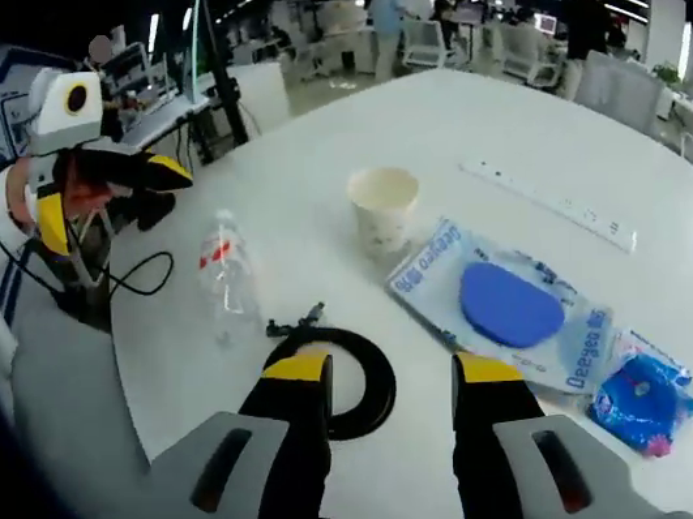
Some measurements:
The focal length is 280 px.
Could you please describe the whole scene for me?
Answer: A gripper with black and yellow fingers reaches over a white table holding several everyday items, including a paper cup, a clear bottle, a coiled black object and some blue packaging. Another robotic arm with similar black and yellow parts is visible on the left. Behind the table is an open office with chairs, desks and a few people.
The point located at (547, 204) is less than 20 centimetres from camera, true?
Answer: No
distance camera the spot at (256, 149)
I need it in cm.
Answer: 55.2 centimetres
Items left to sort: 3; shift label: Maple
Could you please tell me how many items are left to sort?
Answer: There are 3 items left to sort.
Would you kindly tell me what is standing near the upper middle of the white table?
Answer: It is a pale paper cup.
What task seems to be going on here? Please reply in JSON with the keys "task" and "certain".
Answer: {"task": "handling or sorting items on a table with a robotic gripper", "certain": false}
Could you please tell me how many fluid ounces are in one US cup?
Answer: There are 8 US fluid ounces in one US cup.
